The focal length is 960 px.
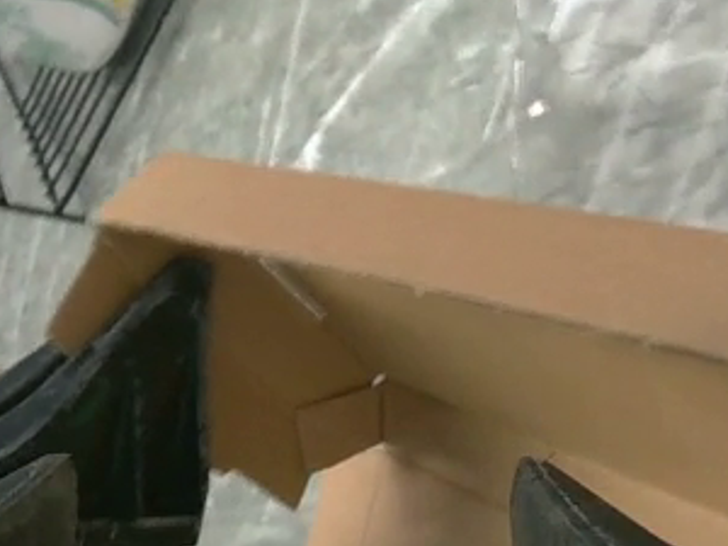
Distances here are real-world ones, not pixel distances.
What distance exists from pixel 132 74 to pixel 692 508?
402 mm

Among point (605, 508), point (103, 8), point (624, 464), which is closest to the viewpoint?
point (605, 508)

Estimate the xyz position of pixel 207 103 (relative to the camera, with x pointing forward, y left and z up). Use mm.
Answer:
(497, 80, 86)

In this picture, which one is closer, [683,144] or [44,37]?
[683,144]

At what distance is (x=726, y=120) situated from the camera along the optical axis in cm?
28.8

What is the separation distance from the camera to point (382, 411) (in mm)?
362

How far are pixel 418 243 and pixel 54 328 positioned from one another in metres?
0.125

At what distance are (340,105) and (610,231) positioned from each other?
0.828ft

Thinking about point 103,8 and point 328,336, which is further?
point 103,8

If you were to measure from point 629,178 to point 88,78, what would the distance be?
15.10 inches

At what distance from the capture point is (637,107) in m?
0.311

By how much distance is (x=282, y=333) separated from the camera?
321 millimetres

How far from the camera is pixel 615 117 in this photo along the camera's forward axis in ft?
1.038

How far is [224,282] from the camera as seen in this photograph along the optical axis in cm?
30.0

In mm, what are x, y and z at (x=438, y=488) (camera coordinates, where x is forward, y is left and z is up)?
(343, -27, -79)

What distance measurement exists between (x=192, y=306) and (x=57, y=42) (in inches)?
11.65

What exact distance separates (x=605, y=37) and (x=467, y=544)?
0.580 ft

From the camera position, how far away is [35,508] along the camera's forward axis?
4.77 inches

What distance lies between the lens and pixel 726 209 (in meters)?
0.284

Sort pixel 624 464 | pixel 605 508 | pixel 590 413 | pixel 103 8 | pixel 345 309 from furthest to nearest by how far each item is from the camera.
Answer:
pixel 103 8
pixel 345 309
pixel 624 464
pixel 590 413
pixel 605 508

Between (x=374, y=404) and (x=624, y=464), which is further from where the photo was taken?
(x=374, y=404)

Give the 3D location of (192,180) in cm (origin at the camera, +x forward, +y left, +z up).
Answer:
(25.3, 4.5, 2.4)

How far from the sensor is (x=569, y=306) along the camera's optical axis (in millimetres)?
170
